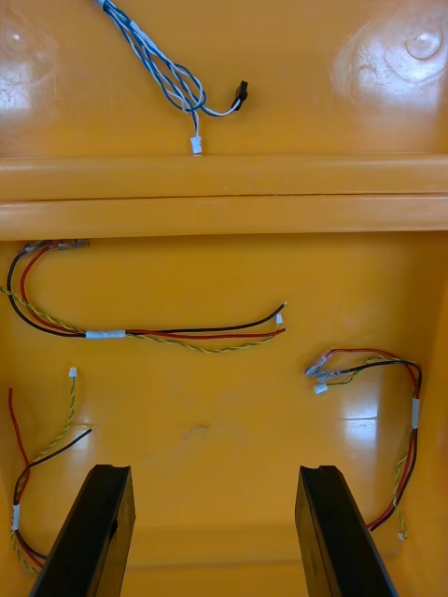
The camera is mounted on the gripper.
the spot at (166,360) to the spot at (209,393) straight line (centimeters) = 3.7
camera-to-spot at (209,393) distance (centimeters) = 24.5
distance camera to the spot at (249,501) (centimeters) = 27.4
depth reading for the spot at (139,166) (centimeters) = 14.2
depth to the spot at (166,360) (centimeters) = 23.6
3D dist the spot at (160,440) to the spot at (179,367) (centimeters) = 5.9
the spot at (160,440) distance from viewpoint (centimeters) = 25.4
